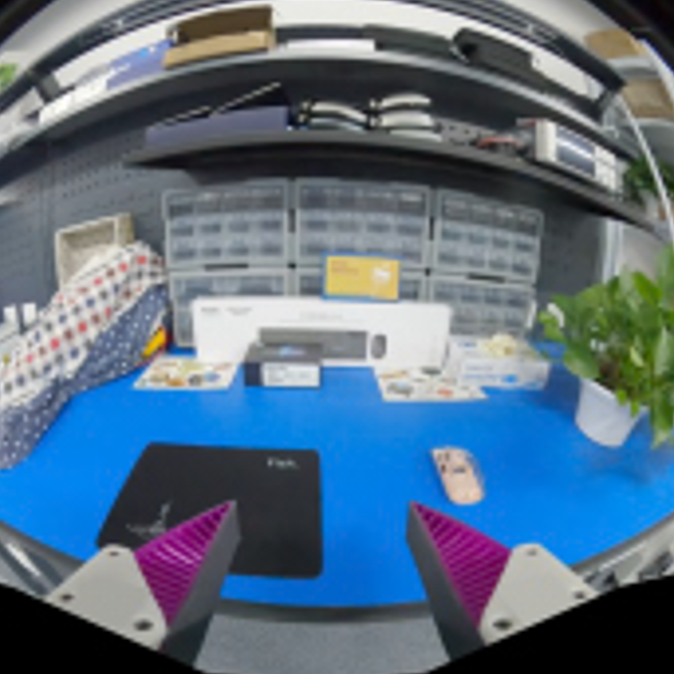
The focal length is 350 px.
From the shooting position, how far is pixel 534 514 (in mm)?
343

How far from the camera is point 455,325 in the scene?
0.780 metres

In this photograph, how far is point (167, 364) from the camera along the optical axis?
0.712 meters

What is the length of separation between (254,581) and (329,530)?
4.09 inches

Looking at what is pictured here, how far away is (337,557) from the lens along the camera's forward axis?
301 mm

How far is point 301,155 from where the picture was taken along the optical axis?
2.437 feet

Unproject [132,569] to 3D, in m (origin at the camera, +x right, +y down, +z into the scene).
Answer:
(-0.064, 0.071, 0.074)

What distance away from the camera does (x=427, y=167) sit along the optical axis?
0.792 m

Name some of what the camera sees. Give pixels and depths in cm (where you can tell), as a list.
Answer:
- potted plant (632, 344)
- white box (226, 333): 69.9 cm
- tabletop (112, 467): 39.1 cm
- mouse (459, 471): 40.9 cm

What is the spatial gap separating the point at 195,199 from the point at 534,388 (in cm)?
84.0

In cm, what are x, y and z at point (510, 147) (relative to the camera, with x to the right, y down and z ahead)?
(32.5, -36.1, 50.7)

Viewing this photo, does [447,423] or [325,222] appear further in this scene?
[325,222]

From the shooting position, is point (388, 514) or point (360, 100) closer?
point (388, 514)

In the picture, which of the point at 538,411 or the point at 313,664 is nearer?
the point at 538,411

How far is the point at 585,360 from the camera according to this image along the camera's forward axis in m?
0.449

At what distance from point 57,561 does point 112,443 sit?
22.9 cm

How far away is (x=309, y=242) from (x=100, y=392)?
1.777 ft

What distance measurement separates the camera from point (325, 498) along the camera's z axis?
0.382m
